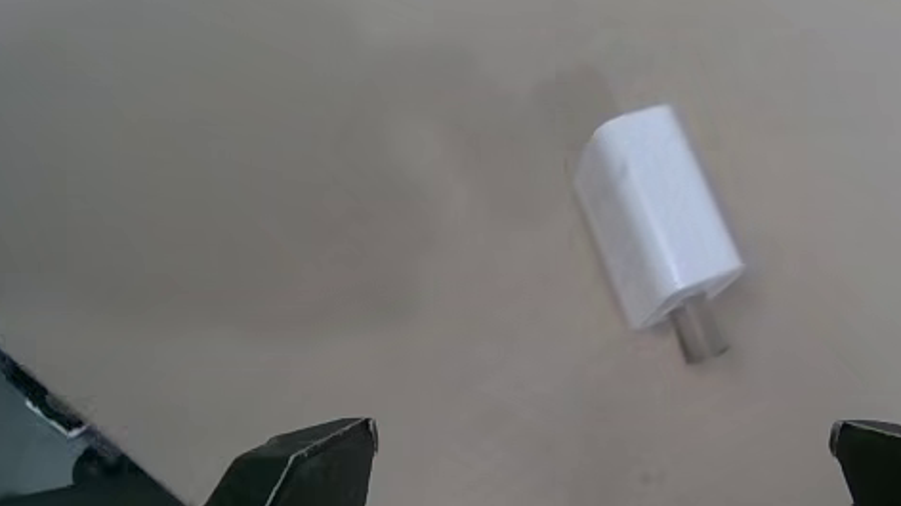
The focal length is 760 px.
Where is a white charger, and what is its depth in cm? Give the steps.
Position in the image: (667, 249)
Endpoints: (612, 121), (711, 355)
Span in pixels = sqrt((711 - 612)**2 + (355 - 121)**2) = 254 px
Physical span ~ 6.2 cm
Distance = focal length * physical span / span in pixels = 760 * 6.2 / 254 = 18.6 cm
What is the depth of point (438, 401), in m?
0.20
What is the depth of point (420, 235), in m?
0.20
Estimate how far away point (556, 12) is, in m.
0.23
